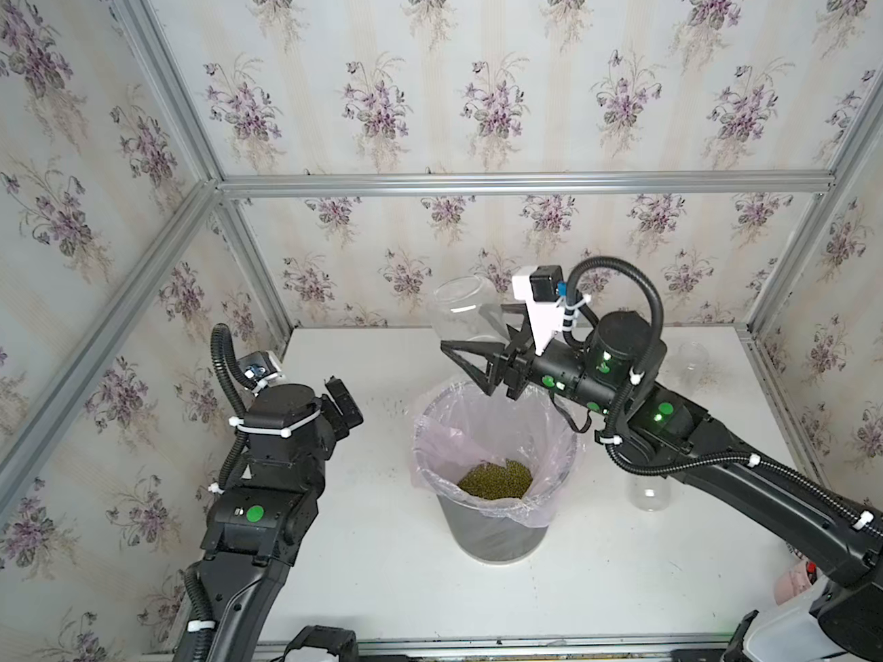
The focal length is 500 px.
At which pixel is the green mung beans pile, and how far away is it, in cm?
(508, 479), 92.5 cm
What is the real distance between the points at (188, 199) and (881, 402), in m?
1.298
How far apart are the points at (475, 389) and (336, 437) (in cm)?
22.9
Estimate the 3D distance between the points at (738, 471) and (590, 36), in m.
0.745
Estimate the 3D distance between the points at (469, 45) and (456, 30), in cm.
2.9
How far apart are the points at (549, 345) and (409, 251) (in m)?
0.671
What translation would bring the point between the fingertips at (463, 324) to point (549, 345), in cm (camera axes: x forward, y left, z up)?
-4.4, -10.0, -2.8
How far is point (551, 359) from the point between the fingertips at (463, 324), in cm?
12.2
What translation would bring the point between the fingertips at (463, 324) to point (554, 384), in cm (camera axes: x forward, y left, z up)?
-4.4, -10.6, -7.2
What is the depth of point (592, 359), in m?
0.500
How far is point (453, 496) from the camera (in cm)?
66.5
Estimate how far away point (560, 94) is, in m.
0.882
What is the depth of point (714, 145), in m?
0.955
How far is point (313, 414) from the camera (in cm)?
51.1
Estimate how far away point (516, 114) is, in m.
0.912
